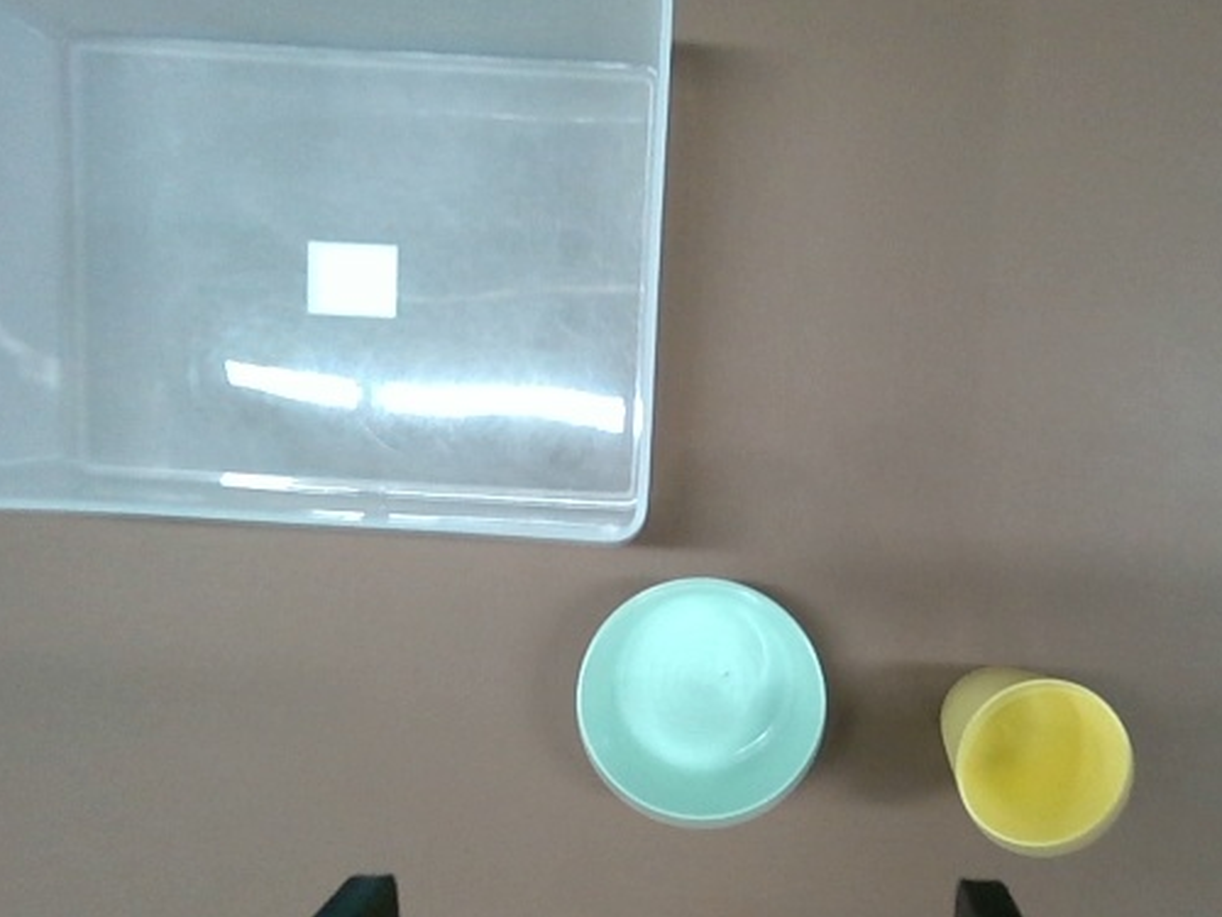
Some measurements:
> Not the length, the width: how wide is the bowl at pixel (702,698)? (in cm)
about 12.6 cm
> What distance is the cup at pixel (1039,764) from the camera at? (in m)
about 0.480 m
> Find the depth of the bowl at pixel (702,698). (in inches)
about 19.5 in
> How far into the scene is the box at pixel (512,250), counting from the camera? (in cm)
about 47.3 cm
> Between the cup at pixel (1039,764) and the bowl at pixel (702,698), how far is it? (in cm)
about 17.5 cm
